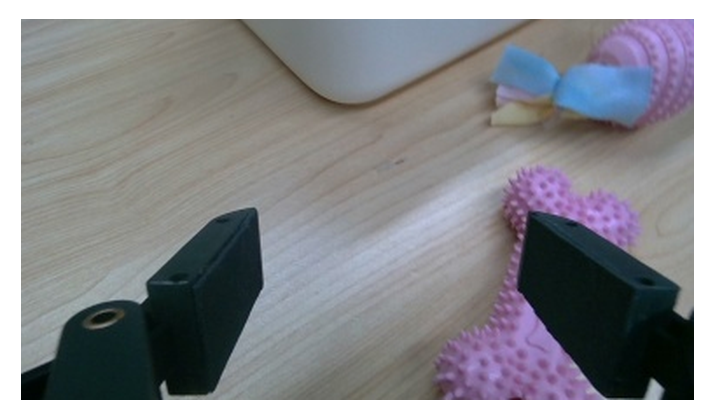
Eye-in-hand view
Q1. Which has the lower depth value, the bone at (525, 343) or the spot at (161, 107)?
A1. bone at (525, 343)

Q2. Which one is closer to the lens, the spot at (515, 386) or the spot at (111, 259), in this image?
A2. spot at (515, 386)

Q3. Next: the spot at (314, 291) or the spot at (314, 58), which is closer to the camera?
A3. spot at (314, 291)

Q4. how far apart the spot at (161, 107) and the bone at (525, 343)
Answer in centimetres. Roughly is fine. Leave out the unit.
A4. 23

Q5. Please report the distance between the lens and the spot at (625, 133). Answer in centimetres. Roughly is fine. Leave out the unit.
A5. 22

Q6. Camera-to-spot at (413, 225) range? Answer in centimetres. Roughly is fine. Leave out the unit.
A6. 19

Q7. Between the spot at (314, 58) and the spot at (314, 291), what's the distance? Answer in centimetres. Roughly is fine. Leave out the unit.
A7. 12

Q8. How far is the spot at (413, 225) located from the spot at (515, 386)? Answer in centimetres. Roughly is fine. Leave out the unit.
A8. 8

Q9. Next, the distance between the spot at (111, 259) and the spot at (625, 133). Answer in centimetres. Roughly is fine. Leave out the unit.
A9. 29

